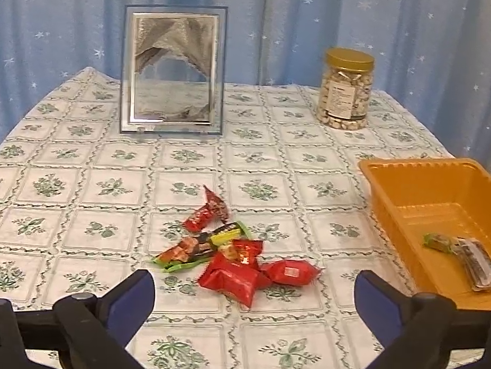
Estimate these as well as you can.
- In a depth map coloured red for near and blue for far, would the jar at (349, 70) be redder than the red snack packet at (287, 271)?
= no
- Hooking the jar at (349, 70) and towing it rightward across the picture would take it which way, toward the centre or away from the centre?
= away from the centre
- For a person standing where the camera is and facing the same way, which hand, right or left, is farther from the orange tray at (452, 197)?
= left
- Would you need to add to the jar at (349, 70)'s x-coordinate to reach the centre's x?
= no
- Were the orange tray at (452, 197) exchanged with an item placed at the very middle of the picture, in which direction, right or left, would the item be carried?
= right
